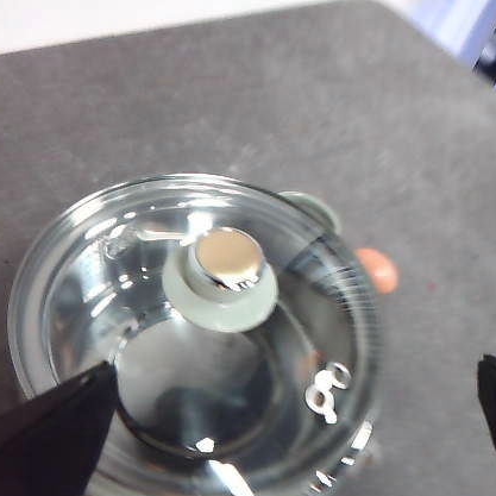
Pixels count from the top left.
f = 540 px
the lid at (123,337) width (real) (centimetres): 23.2
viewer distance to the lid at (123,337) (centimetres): 44.2
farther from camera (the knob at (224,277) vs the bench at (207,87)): bench
